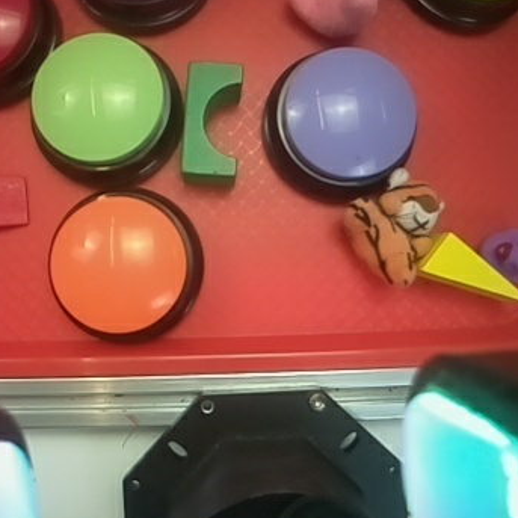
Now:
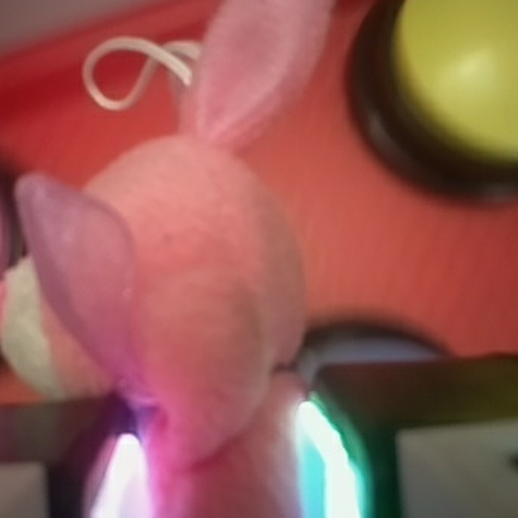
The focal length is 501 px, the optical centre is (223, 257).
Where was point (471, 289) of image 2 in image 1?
[432, 74]
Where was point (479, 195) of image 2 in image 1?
[451, 21]
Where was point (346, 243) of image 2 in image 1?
[372, 26]
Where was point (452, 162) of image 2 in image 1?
out of view
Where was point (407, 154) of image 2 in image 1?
out of view
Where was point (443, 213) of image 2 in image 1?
[429, 30]
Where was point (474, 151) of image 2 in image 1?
out of view
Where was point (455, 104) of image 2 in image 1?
out of view
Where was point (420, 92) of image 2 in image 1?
out of view
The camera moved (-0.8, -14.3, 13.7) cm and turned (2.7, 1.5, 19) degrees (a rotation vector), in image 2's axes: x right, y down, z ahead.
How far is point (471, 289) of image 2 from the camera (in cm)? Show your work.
Match in image 1: (432, 74)
Lens distortion: small
Corrected for the turn = (432, 74) rotated by (-2.7, -1.5, -19) degrees = (348, 47)
Disparity in y = 47 − 289 = -242 px
Pixels from centre = 47 − 257 = -210 px
Depth = (focal length × move down − pixels from centre × move ahead) ÷ disparity = (501 × (-14.3) − (-210) × 13.7) ÷ (-242) = (-7164.3 − (-2877)) ÷ (-242) = -4287.3 ÷ (-242) = 17.7 cm
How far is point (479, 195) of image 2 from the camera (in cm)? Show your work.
Match in image 1: (451, 21)
Lens distortion: too large to triangulate
Depth ≈ 16.3 cm
